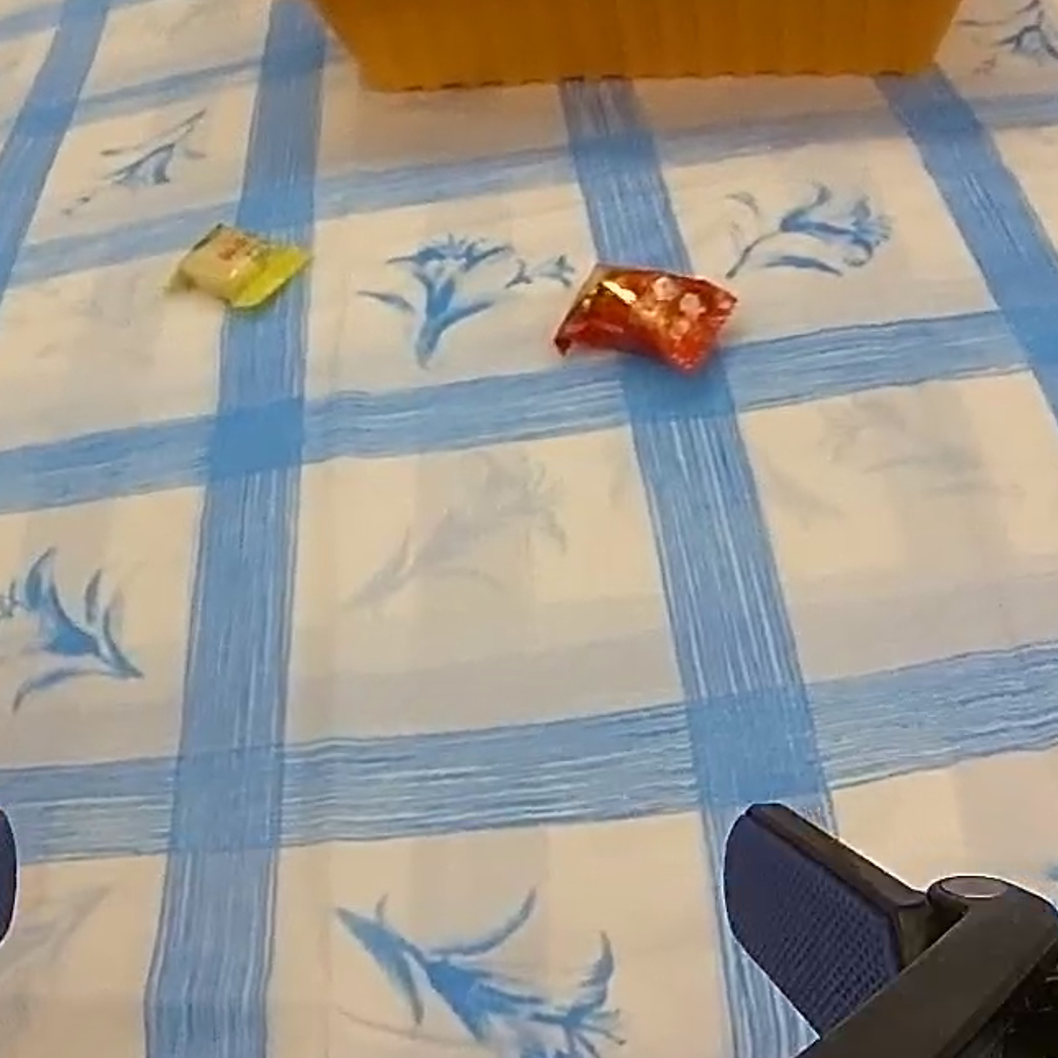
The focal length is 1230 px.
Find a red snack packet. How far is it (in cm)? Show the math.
Location: (670, 319)
Opposite edges: (571, 304), (720, 328)
Size in pixels = √((720 − 571)² + (328 − 304)²) = 151 px
True size ≈ 4.3 cm
Depth = focal length × true size ÷ size in pixels = 1230 × 4.3 ÷ 151 = 35.0 cm
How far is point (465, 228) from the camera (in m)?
0.398
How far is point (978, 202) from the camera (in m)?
0.356
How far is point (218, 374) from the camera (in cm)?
37.9
